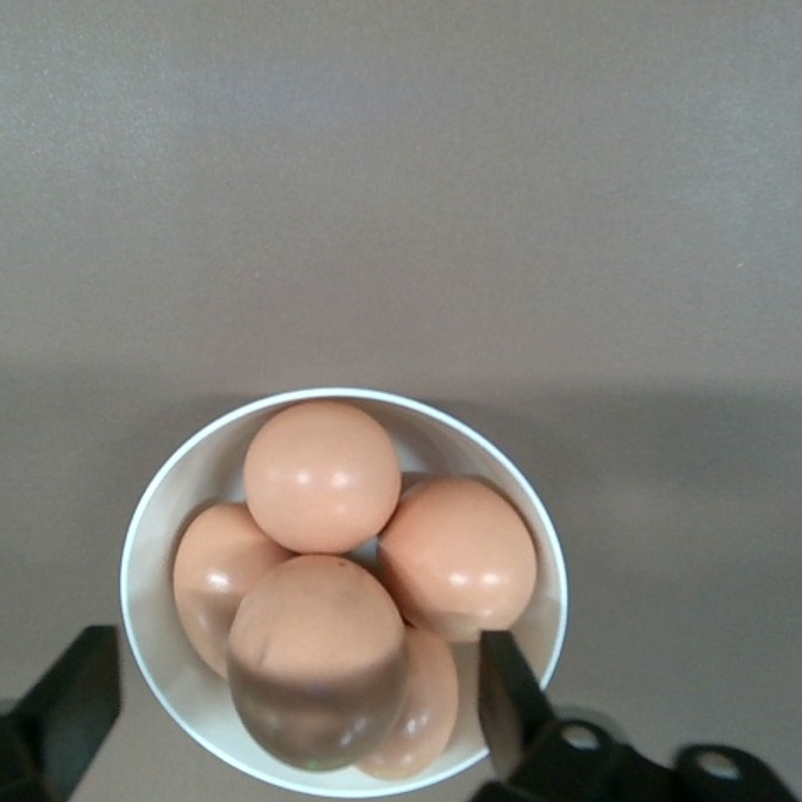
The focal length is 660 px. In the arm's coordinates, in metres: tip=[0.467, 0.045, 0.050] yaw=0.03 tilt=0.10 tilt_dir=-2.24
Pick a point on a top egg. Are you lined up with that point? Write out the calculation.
Top egg: at (318, 652)
Where the gripper would land: (304, 647)
Gap right in the image: about 0.005 m
Gap up in the image: about 0.009 m
Image right, in the arm's axes = (cos(yaw), sin(yaw)) = (cos(0.03), sin(0.03)) = (1.000, 0.030)
Image up, in the arm's axes = (-sin(yaw), cos(yaw)) = (-0.030, 1.000)
Move = gap right * image right + gap up * image up = 0.005 * (1.000, 0.030) + 0.009 * (-0.030, 1.000) = (0.005, 0.009) m
Target = tip + move = (0.467, 0.045) + (0.005, 0.009) = (0.472, 0.054) m
Length of the move = sqrt(0.005^2 + 0.009^2) = 0.010 m
Lined up (within 0.02 m)? 0.010 < 0.02, so yes
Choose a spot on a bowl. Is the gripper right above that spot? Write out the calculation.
Bowl: at (141, 565)
Where the gripper would land: (304, 647)
Gap right in the image: about -0.048 m
Gap up in the image: about 0.012 m
Image right, in the arm's axes = (cos(yaw), sin(yaw)) = (cos(0.03), sin(0.03)) = (1.000, 0.030)
Image up, in the arm's axes = (-sin(yaw), cos(yaw)) = (-0.030, 1.000)
Move = gap right * image right + gap up * image up = -0.048 * (1.000, 0.030) + 0.012 * (-0.030, 1.000) = (-0.048, 0.011) m
Target = tip + move = (0.467, 0.045) + (-0.048, 0.011) = (0.419, 0.056) m
Length of the move = sqrt((-0.048)^2 + 0.011^2) = 0.049 m
Lined up (within 0.02 m)? 0.049 >= 0.02, so no
